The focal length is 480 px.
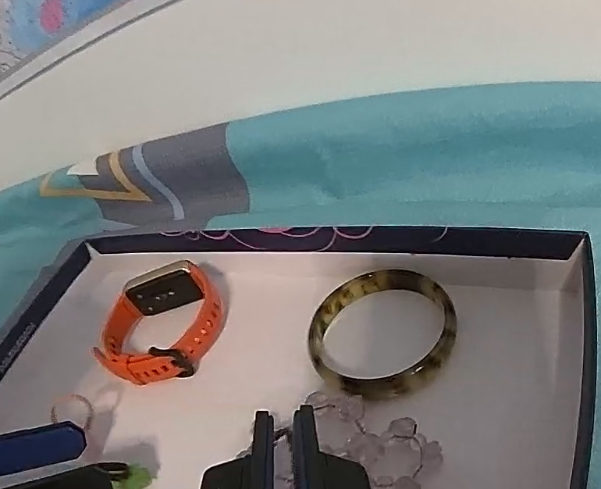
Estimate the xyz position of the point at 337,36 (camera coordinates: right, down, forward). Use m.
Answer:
(0.022, -0.121, 0.259)

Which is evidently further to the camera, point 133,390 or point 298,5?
point 298,5

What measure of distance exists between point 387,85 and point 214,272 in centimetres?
14.7

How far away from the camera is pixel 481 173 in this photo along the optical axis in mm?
254

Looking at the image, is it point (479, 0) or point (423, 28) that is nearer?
point (479, 0)

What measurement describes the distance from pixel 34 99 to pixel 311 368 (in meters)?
0.363

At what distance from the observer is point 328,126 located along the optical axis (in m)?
0.281

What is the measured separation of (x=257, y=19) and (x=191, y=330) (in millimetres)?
188

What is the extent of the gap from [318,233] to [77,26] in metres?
0.257

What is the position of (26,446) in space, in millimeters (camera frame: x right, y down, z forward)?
(-115, 82, 164)

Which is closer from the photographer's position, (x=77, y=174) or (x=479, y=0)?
(x=479, y=0)

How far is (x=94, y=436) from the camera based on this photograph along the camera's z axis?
0.203 meters

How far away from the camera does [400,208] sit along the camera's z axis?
0.276 m

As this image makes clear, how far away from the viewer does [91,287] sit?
29.3 centimetres

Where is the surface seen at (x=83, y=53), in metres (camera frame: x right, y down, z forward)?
(-0.166, -0.155, 0.327)

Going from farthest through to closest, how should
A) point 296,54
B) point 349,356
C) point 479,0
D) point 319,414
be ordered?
point 296,54 > point 479,0 > point 349,356 > point 319,414

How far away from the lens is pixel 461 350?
0.567ft

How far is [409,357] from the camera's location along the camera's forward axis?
17.9cm

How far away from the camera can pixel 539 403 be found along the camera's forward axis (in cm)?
14.5

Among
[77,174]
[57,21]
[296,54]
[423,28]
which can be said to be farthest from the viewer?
[77,174]

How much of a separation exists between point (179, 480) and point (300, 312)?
9.2 centimetres

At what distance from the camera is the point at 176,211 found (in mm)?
375

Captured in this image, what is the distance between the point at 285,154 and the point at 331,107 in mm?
42
